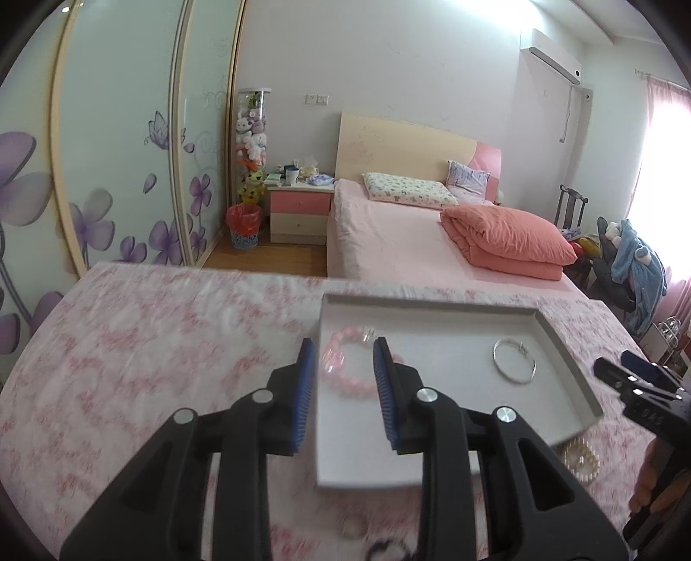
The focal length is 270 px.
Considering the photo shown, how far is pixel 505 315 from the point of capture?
33.3 cm

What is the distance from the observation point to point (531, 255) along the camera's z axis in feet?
3.485

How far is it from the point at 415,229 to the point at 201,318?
1285 millimetres

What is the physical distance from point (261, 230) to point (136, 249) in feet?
3.929

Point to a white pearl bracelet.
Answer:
(581, 459)

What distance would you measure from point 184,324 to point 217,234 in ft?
6.093

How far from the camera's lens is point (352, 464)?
176 mm

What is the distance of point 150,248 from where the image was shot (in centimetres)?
102.2

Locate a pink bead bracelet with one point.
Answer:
[345, 371]

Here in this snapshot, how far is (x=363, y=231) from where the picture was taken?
128.9 cm

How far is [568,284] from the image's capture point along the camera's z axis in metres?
1.161

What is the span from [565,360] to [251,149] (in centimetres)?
204.6

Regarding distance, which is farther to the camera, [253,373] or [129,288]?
[129,288]

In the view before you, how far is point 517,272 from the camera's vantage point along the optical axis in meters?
1.127

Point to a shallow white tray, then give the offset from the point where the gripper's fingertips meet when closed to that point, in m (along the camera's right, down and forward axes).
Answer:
(561,351), offset (0.301, 0.062, 0.137)

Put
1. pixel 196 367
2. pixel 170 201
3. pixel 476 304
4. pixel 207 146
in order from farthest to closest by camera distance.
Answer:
pixel 207 146
pixel 170 201
pixel 476 304
pixel 196 367

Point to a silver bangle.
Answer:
(514, 367)

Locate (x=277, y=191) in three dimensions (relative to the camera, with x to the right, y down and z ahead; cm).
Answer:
(-47.1, -63.7, 176.8)

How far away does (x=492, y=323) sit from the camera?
1.085 ft

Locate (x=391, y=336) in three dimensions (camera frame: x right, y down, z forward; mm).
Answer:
(54, 64, 300)

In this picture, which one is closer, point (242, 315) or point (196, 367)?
point (196, 367)
